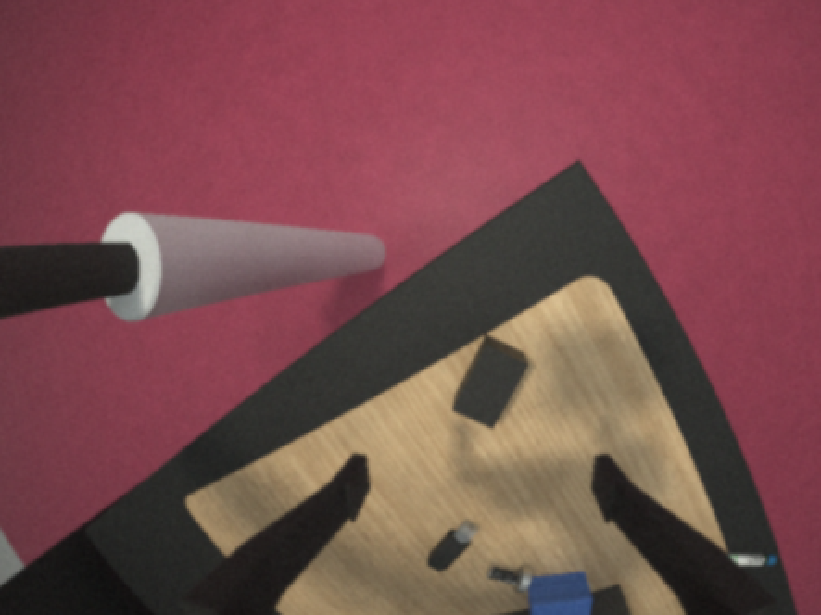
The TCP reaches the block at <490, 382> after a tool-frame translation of 0.2 inches to the right, 0.1 inches up and 4.0 inches forward.
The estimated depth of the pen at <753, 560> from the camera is 10.6 inches.
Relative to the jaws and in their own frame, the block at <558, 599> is 2.5 inches to the right, 7.4 inches down and 4.1 inches forward.
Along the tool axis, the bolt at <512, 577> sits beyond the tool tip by 4.7 inches.
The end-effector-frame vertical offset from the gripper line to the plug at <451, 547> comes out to 5.5 inches down.
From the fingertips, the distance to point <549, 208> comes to 6.9 inches.
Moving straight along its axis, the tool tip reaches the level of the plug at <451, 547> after 4.7 inches.
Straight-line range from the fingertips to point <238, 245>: 13.9 inches.
